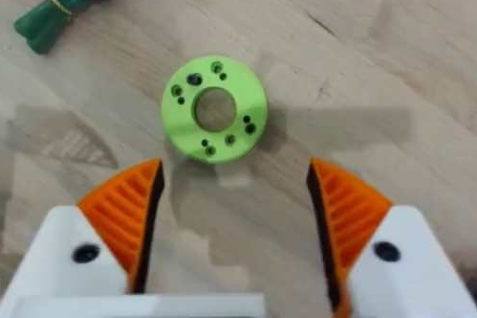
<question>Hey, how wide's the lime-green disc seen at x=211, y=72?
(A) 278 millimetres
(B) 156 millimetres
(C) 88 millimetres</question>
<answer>(C) 88 millimetres</answer>
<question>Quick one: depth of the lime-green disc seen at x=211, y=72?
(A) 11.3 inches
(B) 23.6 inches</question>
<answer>(A) 11.3 inches</answer>
